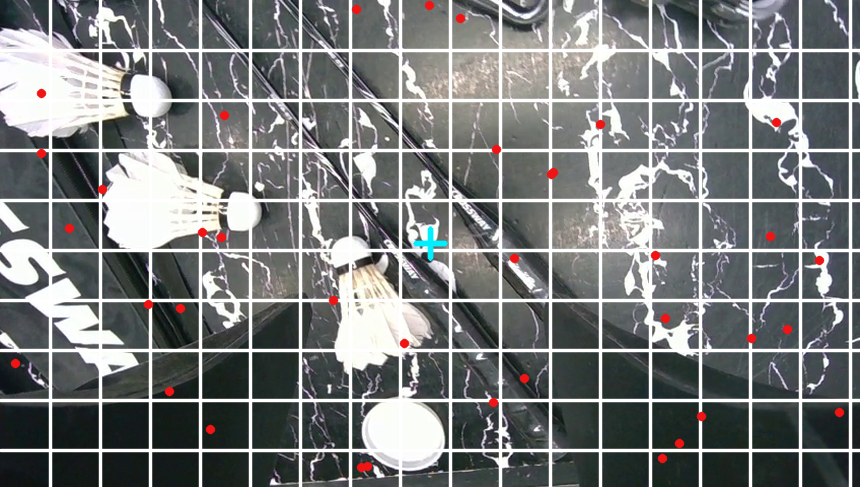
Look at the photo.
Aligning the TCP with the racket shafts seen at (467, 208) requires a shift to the right.
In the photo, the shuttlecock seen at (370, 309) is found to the left of the gripper.
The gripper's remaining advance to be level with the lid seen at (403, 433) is 0.033 m.
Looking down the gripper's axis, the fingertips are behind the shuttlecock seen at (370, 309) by 0.069 m.
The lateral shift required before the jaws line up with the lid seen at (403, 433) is 0.021 m to the left.
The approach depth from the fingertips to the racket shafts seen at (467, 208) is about 0.110 m.
